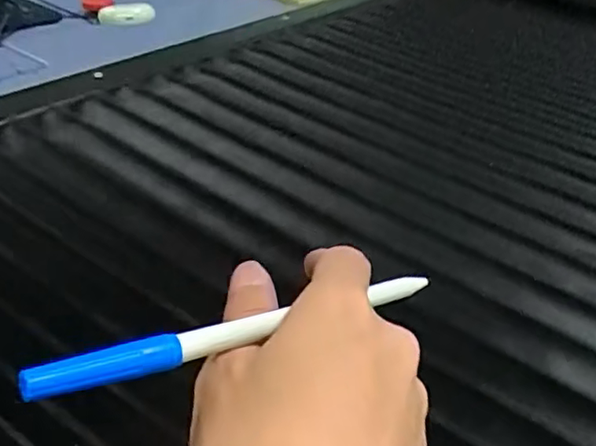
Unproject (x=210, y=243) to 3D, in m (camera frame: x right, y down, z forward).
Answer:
(-0.055, 0.013, 0.394)

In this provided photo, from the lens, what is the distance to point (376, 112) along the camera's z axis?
1.747 feet

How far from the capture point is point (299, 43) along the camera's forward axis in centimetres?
67.0

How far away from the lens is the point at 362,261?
25.2cm

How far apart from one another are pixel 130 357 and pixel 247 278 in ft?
0.241

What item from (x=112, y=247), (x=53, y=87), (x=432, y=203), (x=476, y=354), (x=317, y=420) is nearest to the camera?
(x=317, y=420)

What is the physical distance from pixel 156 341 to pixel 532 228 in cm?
31.2

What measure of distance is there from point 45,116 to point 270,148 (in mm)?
175

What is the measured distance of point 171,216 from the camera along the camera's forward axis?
16.11 inches

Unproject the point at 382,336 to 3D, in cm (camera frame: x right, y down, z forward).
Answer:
(2.8, 3.7, 20.5)

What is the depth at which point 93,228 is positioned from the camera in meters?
0.376

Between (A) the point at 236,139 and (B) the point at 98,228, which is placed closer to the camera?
(B) the point at 98,228

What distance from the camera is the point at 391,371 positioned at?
20.3 cm

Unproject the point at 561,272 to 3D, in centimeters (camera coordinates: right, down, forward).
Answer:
(16.7, 3.2, 39.7)

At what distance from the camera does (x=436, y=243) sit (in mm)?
389

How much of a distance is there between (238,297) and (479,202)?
0.798 ft

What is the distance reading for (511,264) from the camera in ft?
1.302

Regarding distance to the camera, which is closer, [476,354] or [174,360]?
[174,360]

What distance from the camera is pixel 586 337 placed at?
0.359 metres

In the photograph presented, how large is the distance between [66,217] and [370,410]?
0.260 metres

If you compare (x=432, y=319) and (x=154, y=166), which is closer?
(x=432, y=319)

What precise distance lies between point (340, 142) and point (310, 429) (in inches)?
13.05

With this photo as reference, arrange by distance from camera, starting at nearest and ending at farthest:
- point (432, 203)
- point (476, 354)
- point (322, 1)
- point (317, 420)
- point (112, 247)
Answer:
1. point (317, 420)
2. point (476, 354)
3. point (112, 247)
4. point (432, 203)
5. point (322, 1)
